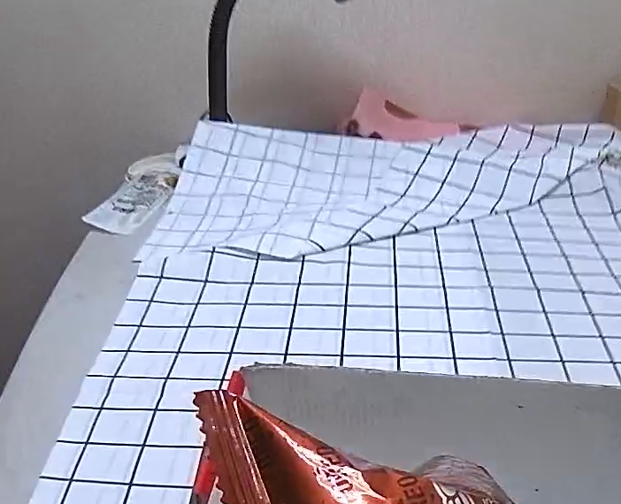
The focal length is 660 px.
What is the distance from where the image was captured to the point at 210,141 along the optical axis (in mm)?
878

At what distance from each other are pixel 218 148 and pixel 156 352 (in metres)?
0.385

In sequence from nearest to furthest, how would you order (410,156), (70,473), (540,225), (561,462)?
(561,462), (70,473), (540,225), (410,156)

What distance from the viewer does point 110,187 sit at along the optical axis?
110.1cm

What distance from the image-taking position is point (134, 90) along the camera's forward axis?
102.9cm

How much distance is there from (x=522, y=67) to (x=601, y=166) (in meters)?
0.270

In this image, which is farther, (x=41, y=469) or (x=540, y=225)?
(x=540, y=225)

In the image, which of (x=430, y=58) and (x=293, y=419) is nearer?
(x=293, y=419)

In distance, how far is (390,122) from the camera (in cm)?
102.6

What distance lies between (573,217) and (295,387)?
1.776 feet

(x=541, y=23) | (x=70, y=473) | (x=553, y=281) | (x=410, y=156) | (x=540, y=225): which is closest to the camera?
(x=70, y=473)

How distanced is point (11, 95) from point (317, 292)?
70.7 centimetres

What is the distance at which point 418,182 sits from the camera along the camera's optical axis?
84.9 centimetres

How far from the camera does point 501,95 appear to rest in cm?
105.6

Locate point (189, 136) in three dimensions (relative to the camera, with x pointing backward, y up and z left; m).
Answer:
(-1.067, 0.192, 0.198)

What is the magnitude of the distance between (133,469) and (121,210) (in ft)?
1.469

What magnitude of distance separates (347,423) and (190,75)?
2.578 feet

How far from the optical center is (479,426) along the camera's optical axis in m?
0.359

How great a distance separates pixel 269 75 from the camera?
103.8 cm

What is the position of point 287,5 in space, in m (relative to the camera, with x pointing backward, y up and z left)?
(-0.988, 0.387, 0.044)

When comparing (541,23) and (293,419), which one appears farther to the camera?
(541,23)

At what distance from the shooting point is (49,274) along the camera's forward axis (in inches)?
46.06

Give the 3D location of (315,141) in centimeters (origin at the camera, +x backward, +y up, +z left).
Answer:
(-91.1, 15.3, -0.4)
